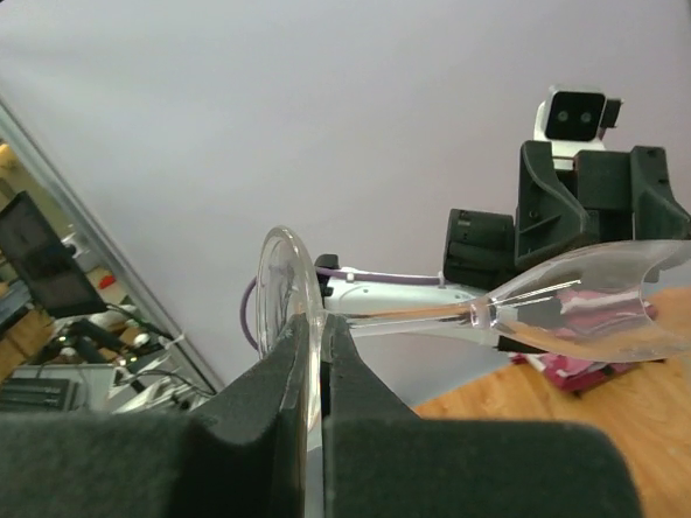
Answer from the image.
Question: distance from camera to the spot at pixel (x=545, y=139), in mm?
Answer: Approximately 423 millimeters.

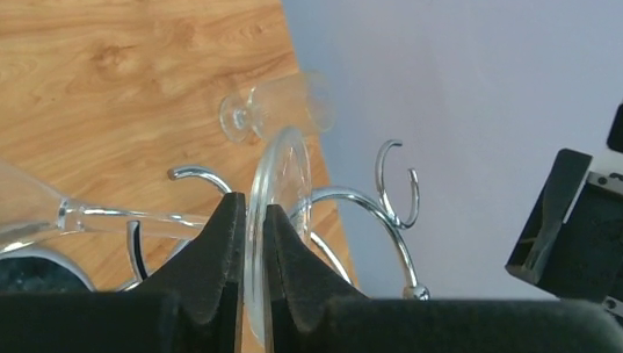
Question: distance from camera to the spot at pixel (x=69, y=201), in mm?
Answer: Approximately 369 millimeters.

